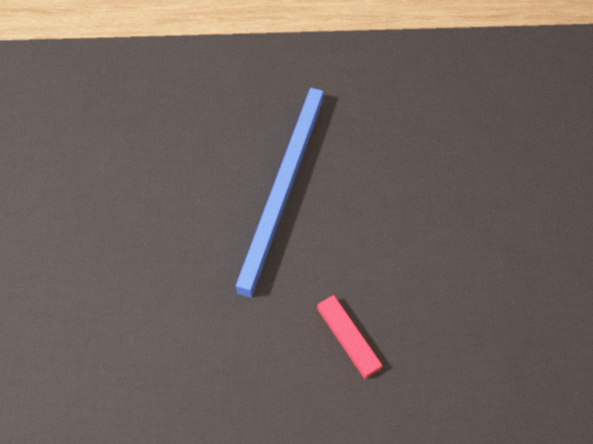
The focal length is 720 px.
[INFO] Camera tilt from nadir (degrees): 29
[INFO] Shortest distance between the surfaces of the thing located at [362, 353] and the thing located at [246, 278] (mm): 50
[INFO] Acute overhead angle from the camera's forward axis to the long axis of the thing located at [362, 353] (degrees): 30
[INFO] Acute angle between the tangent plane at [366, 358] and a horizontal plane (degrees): 0
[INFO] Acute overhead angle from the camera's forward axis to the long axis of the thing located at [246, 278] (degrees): 18
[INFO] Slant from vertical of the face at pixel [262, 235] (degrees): 90
